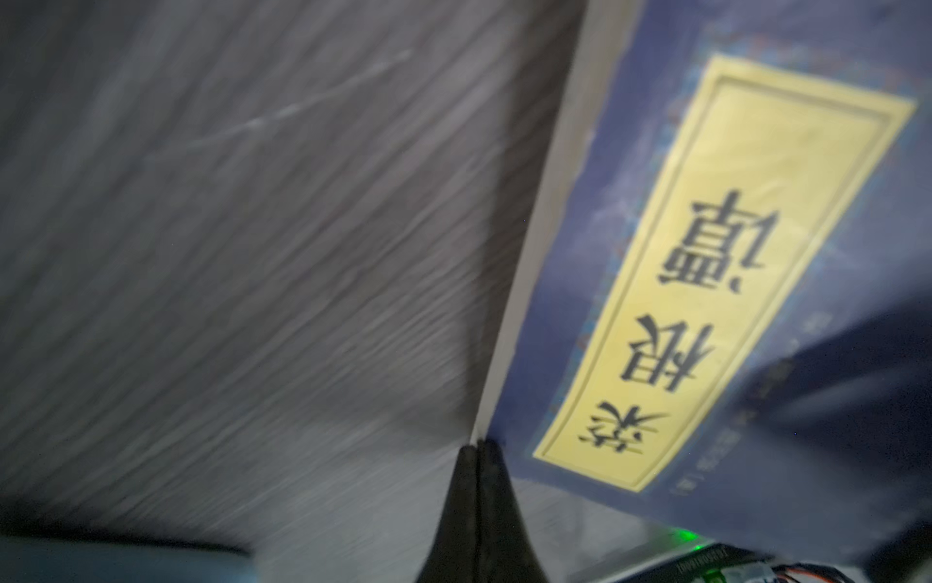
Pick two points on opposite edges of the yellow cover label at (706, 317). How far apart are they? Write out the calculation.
Actual span ≈ 9.3 cm
Opposite edges: (630, 489), (815, 76)
Apparent span = √((815 − 630)² + (489 − 76)²) = 453 px
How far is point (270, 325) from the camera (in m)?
0.067
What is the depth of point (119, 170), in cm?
4.8
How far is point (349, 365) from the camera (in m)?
0.077
